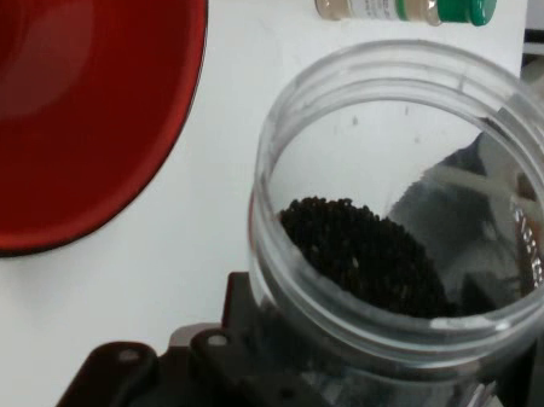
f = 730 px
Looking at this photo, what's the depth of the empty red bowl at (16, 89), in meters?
It's roughly 0.270 m from the lens.
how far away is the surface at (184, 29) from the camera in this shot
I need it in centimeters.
The depth is 27.8 cm.
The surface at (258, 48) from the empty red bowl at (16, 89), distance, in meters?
I'd say 0.173 m.
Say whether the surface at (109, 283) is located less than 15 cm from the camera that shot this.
No
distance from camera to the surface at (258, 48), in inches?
The surface at (258, 48) sits about 16.3 in away.
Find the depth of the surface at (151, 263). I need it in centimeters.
Looks like 36.9 cm.
